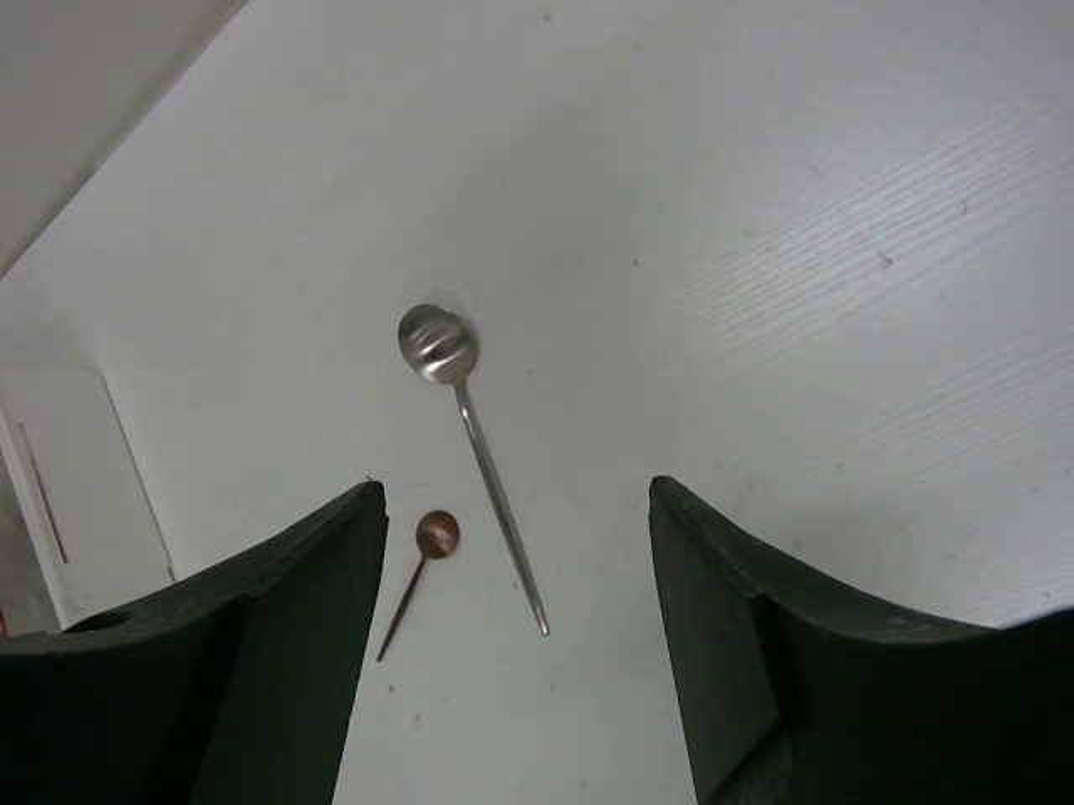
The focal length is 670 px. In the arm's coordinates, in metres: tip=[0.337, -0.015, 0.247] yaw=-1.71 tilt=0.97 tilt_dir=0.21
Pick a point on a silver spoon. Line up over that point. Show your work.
Silver spoon: pixel (438, 344)
Spot straight below the gripper: (719, 446)
Gap right in the image ~ -0.159 m
Gap up in the image ~ 0.060 m
Image right, in the arm's axes = (cos(yaw), sin(yaw)) = (cos(-1.71), sin(-1.71)) = (-0.139, -0.990)
Image up, in the arm's axes = (-sin(yaw), cos(yaw)) = (0.990, -0.139)
Move = gap right * image right + gap up * image up = -0.159 * (-0.139, -0.990) + 0.060 * (0.990, -0.139) = (0.082, 0.149) m
Target = tip + move = (0.337, -0.015) + (0.082, 0.149) = (0.419, 0.134) m
Distance to move = sqrt(0.082**2 + 0.149**2) = 0.170 m
Lined up before moving (within 0.02 m)? 0.170 >= 0.02, so no
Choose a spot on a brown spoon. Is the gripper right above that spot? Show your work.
Brown spoon: pixel (438, 529)
Spot straight below the gripper: (719, 446)
Gap right in the image ~ -0.176 m
Gap up in the image ~ -0.055 m
Image right, in the arm's axes = (cos(yaw), sin(yaw)) = (cos(-1.71), sin(-1.71)) = (-0.139, -0.990)
Image up, in the arm's axes = (-sin(yaw), cos(yaw)) = (0.990, -0.139)
Move = gap right * image right + gap up * image up = -0.176 * (-0.139, -0.990) + (-0.055) * (0.990, -0.139) = (-0.030, 0.182) m
Target = tip + move = (0.337, -0.015) + (-0.030, 0.182) = (0.307, 0.167) m
Distance to move = sqrt((-0.030)**2 + 0.182**2) = 0.184 m
Lined up (within 0.02 m)? 0.184 >= 0.02, so no
